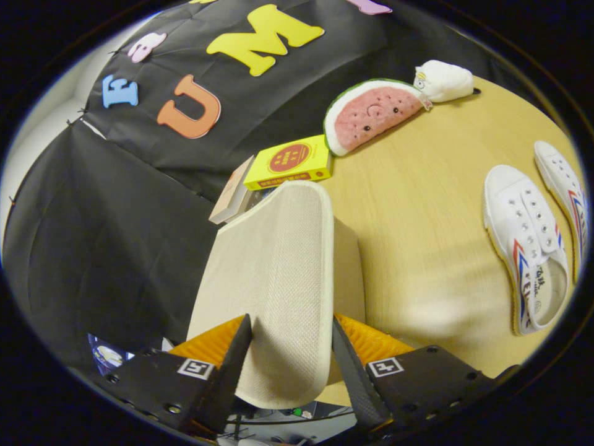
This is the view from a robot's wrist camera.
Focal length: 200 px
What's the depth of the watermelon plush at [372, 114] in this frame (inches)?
The watermelon plush at [372, 114] sits about 14.9 in away.

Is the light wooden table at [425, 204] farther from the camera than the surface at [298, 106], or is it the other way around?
That would be the surface at [298, 106].

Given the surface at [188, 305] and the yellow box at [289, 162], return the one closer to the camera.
That would be the yellow box at [289, 162].

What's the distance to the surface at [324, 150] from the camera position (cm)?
Estimated at 50.9 cm.

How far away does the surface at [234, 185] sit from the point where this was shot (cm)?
Close to 67.9 cm.

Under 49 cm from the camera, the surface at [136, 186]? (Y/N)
N

